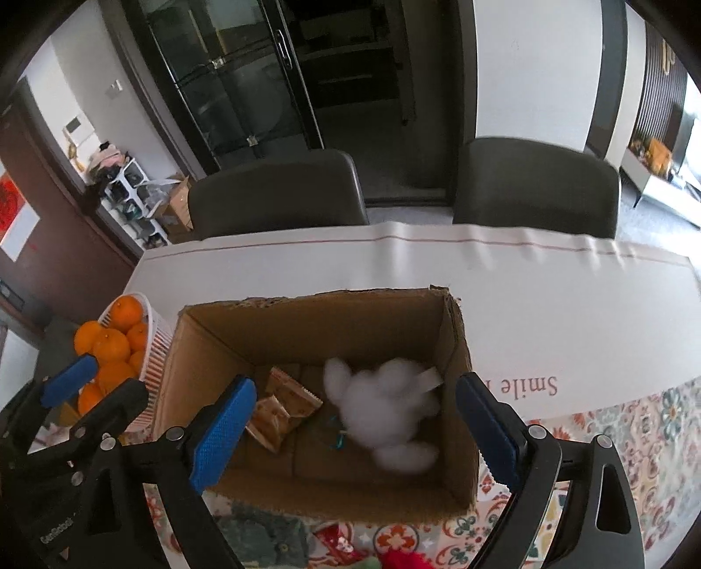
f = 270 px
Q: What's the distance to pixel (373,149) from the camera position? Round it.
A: It's 74 inches away.
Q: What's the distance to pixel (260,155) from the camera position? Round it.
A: It's 51 inches away.
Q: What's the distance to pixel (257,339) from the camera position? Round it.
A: It's 10 inches away.
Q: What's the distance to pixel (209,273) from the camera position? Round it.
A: It's 18 inches away.
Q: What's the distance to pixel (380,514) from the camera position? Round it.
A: It's 5 inches away.
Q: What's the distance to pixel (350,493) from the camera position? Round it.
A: It's 8 inches away.
